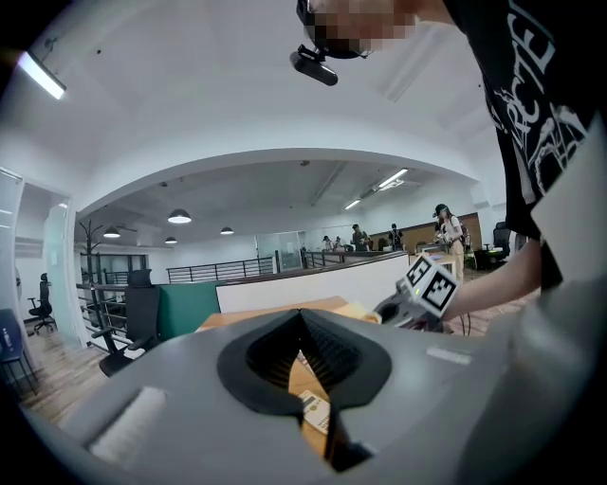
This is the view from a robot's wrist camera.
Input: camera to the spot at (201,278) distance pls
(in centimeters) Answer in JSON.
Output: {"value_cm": 455.1}
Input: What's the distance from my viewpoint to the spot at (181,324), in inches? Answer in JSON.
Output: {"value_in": 35.6}
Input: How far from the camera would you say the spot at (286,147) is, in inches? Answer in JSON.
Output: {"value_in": 45.1}
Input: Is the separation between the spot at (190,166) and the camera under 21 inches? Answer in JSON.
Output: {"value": false}
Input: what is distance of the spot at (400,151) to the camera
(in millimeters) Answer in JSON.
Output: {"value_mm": 1367}
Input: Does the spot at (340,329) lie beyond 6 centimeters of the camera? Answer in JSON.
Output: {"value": true}
